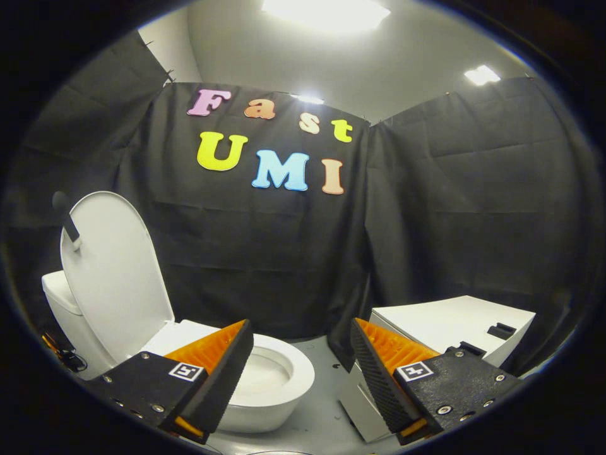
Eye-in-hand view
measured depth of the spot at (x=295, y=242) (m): 1.23
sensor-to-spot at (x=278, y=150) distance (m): 1.28
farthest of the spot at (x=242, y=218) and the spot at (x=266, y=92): spot at (x=266, y=92)
